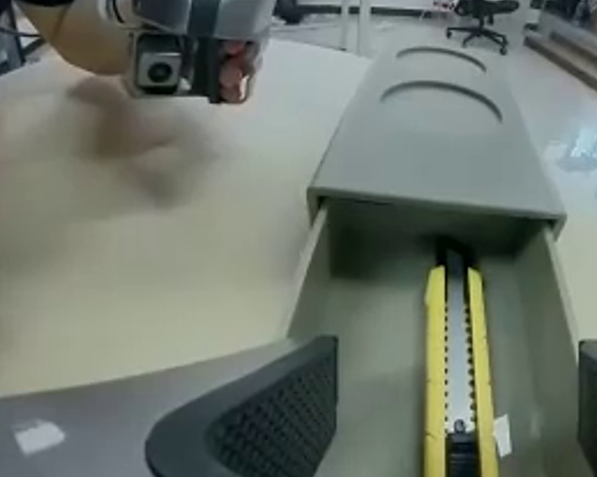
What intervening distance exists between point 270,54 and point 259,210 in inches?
12.77

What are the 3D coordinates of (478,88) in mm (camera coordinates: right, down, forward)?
(128, -112, 219)

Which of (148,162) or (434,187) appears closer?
(434,187)

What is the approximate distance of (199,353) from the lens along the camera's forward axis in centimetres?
19.3

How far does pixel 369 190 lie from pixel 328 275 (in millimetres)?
52

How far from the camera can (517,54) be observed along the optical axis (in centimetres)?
255.7

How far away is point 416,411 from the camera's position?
0.466ft

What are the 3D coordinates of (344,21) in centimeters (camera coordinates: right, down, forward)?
(26.1, -175.2, 255.8)

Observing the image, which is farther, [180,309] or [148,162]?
[148,162]

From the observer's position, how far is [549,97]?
1908 mm

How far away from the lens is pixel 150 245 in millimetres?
249

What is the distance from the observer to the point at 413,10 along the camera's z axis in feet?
11.184

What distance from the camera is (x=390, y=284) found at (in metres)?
0.180

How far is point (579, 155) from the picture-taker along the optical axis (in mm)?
1426

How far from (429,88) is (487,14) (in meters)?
3.305

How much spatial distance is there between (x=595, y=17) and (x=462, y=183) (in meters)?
5.146

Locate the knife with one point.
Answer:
[455, 471]

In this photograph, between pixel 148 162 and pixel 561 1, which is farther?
pixel 561 1
